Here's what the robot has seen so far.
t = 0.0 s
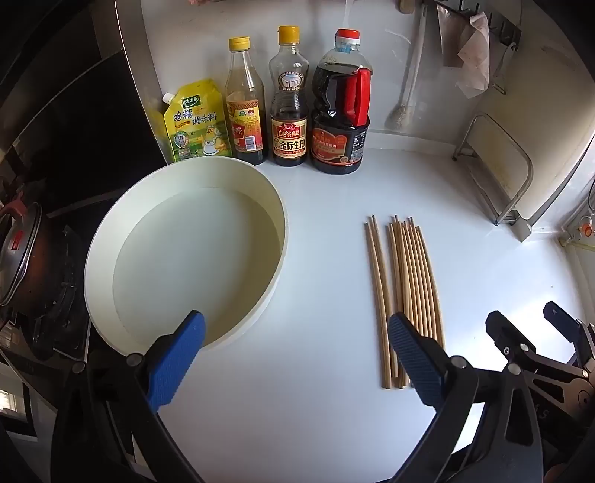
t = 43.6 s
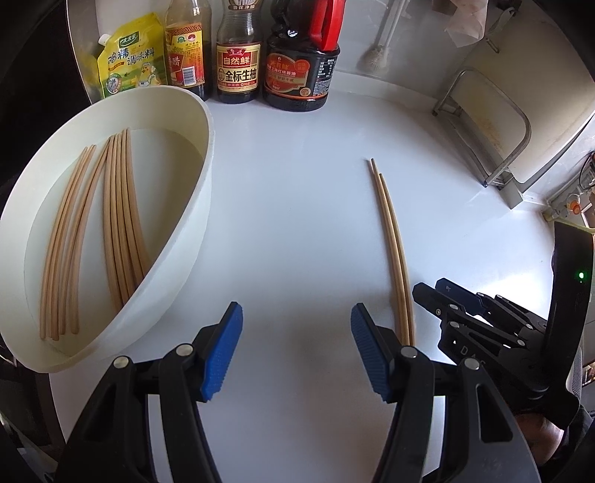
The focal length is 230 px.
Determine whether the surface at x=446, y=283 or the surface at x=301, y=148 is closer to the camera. surface at x=446, y=283
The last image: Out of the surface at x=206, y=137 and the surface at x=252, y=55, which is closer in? surface at x=206, y=137
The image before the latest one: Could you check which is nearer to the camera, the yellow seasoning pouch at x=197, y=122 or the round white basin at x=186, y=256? round white basin
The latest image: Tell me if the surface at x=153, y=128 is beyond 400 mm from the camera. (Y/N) N
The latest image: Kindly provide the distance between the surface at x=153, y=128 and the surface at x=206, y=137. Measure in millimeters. 125
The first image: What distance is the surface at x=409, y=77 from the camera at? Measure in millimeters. 304
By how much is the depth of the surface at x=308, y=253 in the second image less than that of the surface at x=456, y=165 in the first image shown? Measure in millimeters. 245
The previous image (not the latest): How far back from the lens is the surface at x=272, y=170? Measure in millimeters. 406
